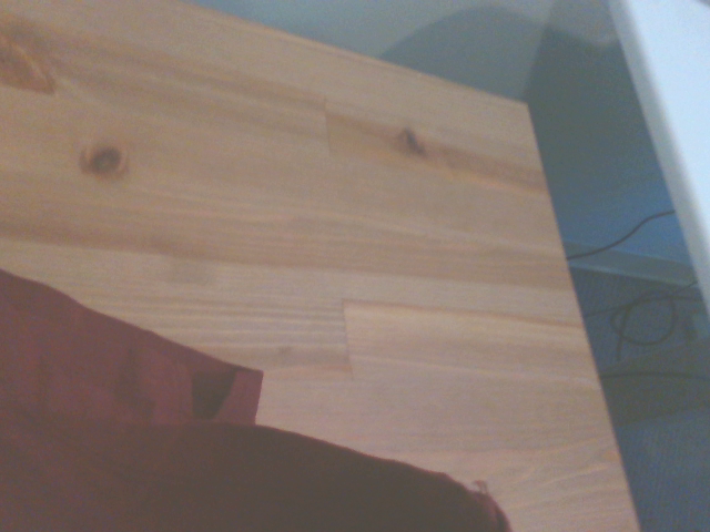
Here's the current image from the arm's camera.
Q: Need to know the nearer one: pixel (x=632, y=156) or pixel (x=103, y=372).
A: pixel (x=103, y=372)
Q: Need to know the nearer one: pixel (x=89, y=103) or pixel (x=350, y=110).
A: pixel (x=89, y=103)
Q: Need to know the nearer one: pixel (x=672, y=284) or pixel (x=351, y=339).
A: pixel (x=351, y=339)
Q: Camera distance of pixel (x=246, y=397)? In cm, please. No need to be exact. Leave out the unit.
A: 30
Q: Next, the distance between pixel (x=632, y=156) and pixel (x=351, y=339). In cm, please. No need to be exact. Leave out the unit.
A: 92
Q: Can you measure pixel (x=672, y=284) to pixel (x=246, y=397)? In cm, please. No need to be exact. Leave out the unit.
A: 160
